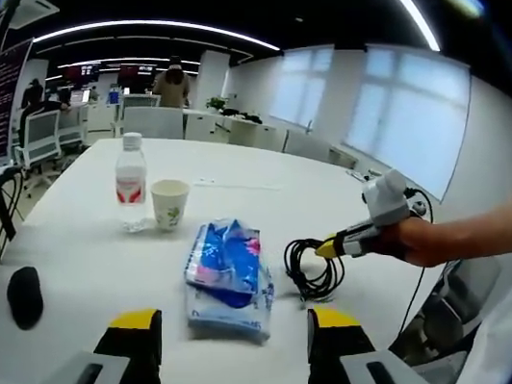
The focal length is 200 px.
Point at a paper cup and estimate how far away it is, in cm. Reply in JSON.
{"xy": [170, 202], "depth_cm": 33.1}
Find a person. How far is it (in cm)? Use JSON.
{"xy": [173, 86], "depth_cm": 209.3}
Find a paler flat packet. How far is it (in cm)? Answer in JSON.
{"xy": [227, 316], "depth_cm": 23.4}
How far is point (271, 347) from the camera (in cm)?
22.0
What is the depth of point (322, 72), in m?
2.591
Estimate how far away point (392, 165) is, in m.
1.859
